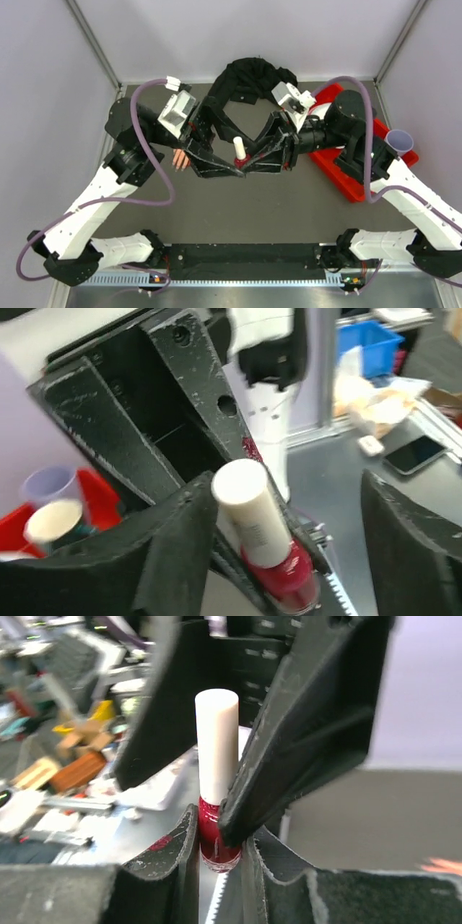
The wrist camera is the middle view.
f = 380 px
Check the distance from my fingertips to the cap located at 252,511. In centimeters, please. 4.5 cm
